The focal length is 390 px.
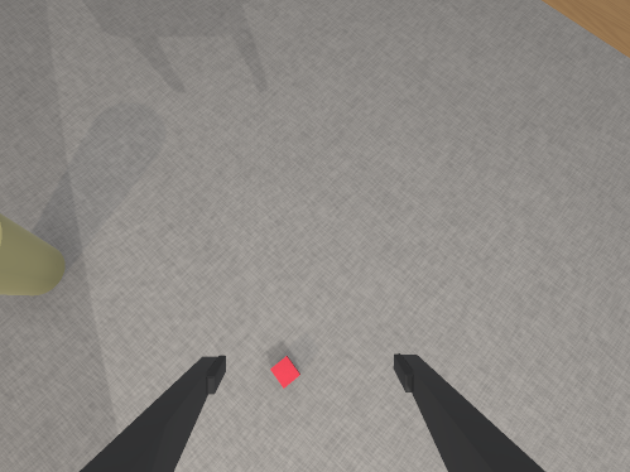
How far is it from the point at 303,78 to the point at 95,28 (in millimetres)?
257

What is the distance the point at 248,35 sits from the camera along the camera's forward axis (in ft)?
1.530

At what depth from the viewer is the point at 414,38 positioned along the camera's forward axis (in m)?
0.474

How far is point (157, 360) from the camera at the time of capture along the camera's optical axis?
0.364 meters

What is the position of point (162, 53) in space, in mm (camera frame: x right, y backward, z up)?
(-180, -455, 215)

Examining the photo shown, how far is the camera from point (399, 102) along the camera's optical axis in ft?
1.472

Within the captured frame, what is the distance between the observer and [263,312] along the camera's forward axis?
38.0cm

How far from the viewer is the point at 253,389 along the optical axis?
0.361m

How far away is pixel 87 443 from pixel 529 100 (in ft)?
1.877

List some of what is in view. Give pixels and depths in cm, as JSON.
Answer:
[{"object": "block", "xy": [285, 371], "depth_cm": 34.8}]

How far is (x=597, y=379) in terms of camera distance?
1.229 ft

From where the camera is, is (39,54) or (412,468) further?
(39,54)

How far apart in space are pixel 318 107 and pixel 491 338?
30.2cm

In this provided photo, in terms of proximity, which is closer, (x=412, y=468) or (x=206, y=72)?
(x=412, y=468)

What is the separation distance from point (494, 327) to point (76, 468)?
39.4 centimetres

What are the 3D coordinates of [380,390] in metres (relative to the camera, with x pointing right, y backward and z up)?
(0.060, -0.365, -0.141)

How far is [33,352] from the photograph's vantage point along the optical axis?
0.362 meters
